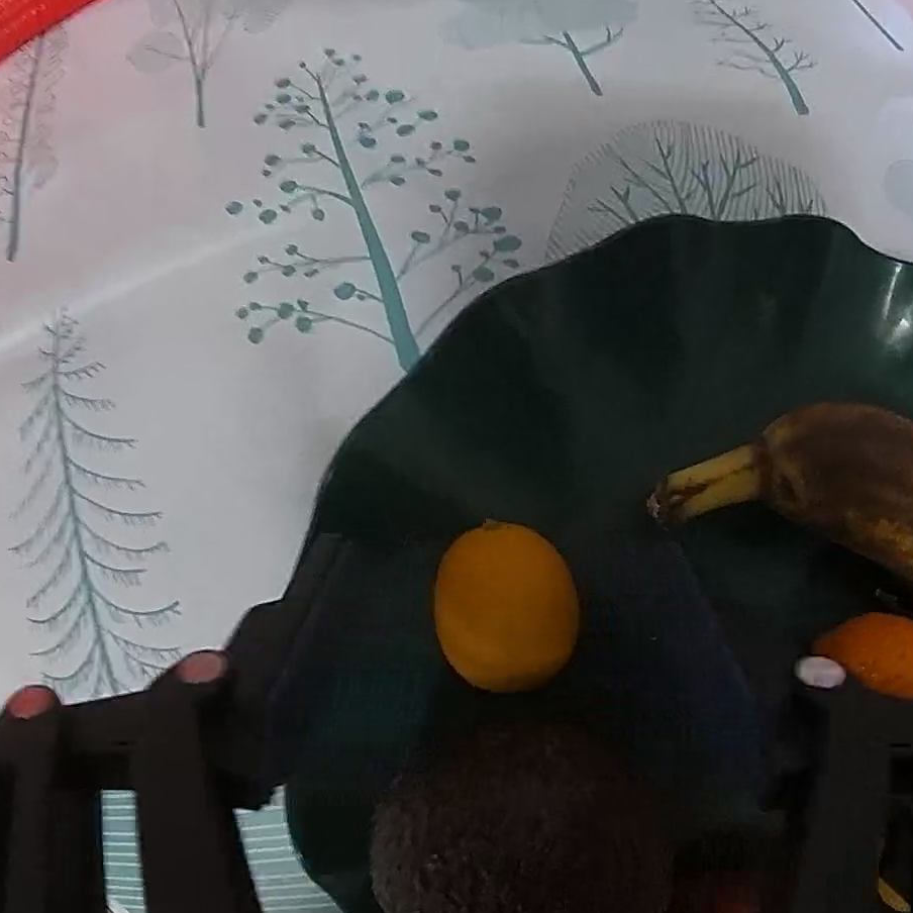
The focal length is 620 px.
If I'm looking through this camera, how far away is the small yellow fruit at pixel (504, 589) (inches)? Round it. 5 in
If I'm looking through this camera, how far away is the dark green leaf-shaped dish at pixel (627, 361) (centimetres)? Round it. 15 cm
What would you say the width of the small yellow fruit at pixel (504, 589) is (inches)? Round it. 1 in
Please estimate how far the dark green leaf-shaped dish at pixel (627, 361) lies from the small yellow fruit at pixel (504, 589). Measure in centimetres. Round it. 6 cm
